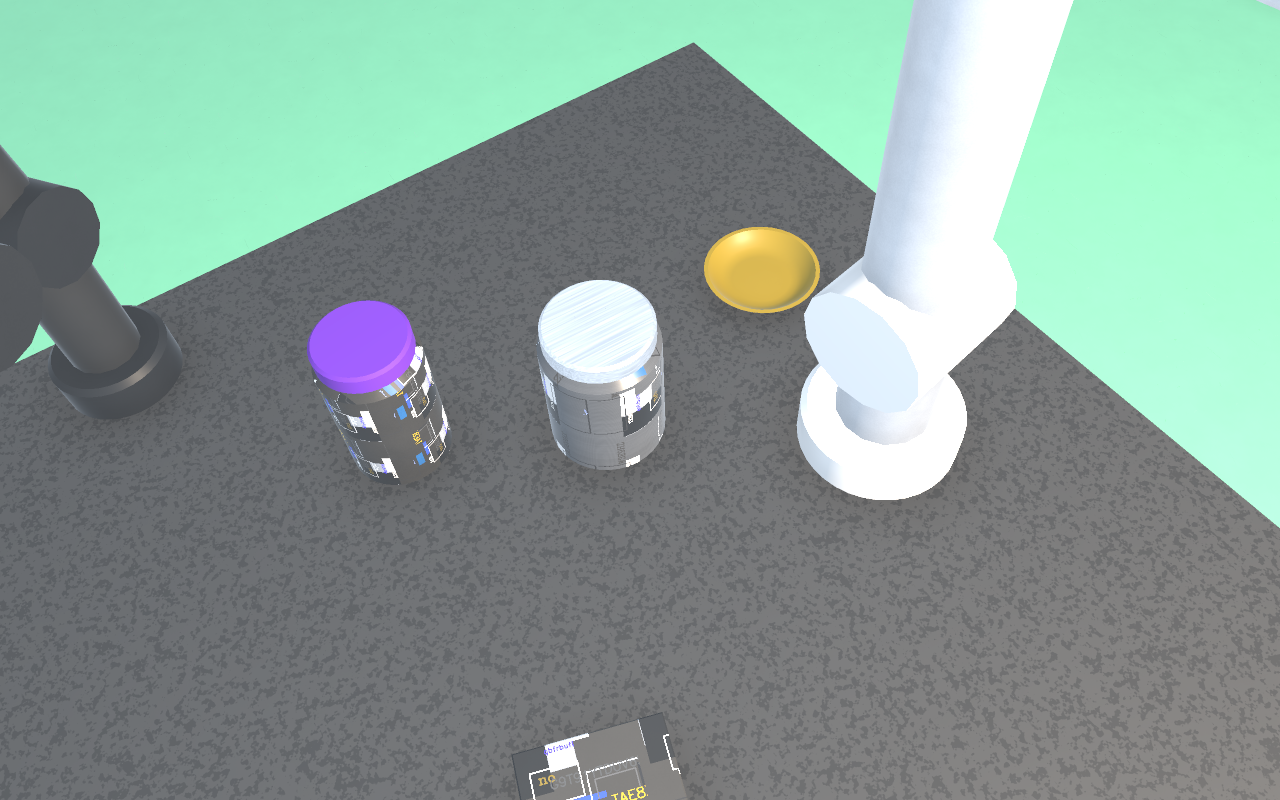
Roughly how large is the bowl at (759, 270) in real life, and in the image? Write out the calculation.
Actual size ≈ 8.5 cm
Opposite edges: (704, 270), (819, 270)
Apparent size = 819 − 704 = 115 px
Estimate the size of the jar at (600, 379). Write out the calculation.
Actual size ≈ 12.5 cm
Opposite edges: (597, 280), (604, 469)
Apparent size = √((604 − 597)² + (469 − 280)²) = 189 px
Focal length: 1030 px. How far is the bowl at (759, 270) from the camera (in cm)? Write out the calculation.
Depth = focal length × actual size / apparent size = 1030 × 8.5 / 115 = 76.1 cm
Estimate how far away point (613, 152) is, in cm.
86.3
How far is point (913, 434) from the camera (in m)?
0.64
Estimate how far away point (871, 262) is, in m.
0.54
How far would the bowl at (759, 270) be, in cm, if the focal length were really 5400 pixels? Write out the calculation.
Depth = focal length × actual size / apparent size = 5400 × 8.5 / 115 = 399.1 cm
